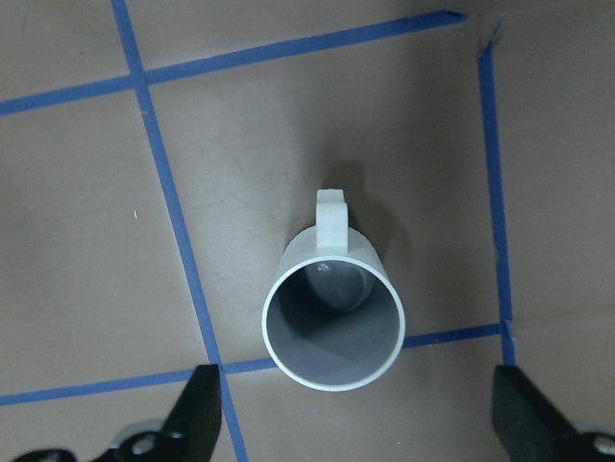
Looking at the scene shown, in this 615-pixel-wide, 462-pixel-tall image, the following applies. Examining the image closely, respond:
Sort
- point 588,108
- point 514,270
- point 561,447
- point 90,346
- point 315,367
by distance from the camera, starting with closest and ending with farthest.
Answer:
point 561,447
point 315,367
point 588,108
point 514,270
point 90,346

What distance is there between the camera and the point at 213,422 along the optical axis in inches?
5.50

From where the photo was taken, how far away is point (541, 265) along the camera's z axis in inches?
12.76

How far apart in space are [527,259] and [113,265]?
303 millimetres

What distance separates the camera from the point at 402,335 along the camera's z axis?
0.244m

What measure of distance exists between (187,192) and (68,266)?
0.356 ft

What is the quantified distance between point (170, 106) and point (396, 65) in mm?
152

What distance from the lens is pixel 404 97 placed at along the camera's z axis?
294 millimetres

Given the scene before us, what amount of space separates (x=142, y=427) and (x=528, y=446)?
33.2 centimetres

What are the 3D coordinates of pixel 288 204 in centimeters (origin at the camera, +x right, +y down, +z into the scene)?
(-1.6, -1.8, 31.5)

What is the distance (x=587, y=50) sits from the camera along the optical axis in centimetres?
28.5

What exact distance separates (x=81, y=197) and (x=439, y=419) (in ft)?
1.060

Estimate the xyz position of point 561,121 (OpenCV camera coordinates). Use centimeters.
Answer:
(16.7, -7.3, 29.7)

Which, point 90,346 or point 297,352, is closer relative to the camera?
point 297,352

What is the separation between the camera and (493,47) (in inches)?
11.23

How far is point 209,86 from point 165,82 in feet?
0.096

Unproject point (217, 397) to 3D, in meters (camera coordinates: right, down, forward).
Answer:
(-0.031, 0.054, 0.144)

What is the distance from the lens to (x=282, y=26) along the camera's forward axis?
28.4 cm

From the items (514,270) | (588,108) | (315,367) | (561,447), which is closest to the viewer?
(561,447)

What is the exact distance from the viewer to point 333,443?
14.47 inches

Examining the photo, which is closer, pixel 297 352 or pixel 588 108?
pixel 297 352

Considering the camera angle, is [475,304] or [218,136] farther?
[475,304]

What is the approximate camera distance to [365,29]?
28.3 centimetres
